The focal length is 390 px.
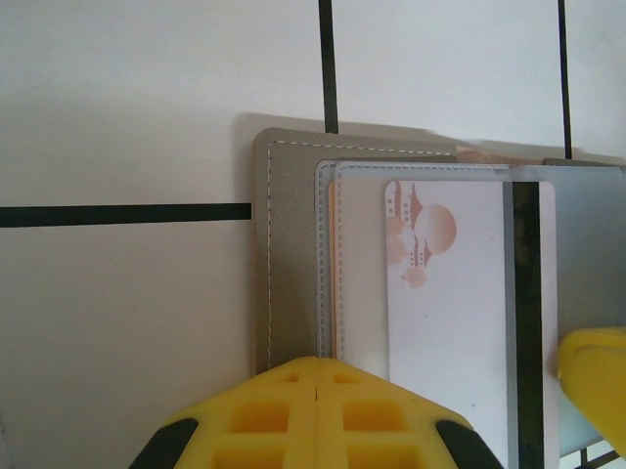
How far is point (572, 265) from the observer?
0.120 m

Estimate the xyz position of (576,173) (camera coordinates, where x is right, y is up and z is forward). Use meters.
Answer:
(0.083, 0.020, 0.120)

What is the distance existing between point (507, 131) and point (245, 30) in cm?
9.1

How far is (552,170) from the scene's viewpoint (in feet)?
0.377

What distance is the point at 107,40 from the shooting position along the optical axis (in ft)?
0.266

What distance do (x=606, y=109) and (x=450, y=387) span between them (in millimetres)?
132

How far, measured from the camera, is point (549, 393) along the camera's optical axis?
114mm

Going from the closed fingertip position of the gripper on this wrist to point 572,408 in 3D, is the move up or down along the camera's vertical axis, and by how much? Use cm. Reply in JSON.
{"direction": "down", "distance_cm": 2.0}

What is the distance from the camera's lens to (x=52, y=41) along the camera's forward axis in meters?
0.077

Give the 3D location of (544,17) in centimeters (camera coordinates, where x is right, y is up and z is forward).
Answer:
(8.4, 7.9, 13.8)

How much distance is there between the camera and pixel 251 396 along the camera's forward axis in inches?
2.83

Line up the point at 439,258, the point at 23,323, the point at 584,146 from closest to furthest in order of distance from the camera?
the point at 23,323 < the point at 439,258 < the point at 584,146

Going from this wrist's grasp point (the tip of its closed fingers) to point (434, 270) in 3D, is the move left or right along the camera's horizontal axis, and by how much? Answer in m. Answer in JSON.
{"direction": "right", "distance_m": 0.031}

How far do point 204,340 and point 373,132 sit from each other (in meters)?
0.070

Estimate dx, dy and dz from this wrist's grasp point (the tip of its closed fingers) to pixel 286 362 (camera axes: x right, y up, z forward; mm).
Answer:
(-7, 5, -5)

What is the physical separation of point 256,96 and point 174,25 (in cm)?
2.3

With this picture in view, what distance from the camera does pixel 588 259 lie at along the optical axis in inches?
4.86

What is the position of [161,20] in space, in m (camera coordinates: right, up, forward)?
(-0.033, 0.048, 0.086)

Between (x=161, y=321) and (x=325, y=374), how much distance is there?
0.037m

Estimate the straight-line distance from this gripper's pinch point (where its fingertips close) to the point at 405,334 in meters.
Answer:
0.024

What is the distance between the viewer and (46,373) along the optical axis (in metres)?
0.076

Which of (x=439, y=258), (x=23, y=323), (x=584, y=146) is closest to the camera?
(x=23, y=323)

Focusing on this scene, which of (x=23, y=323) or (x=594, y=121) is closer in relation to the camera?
(x=23, y=323)

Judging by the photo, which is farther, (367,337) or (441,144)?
(441,144)

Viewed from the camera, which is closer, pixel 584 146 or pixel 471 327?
pixel 471 327

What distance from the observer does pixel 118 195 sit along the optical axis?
0.081 meters

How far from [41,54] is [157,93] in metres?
0.022
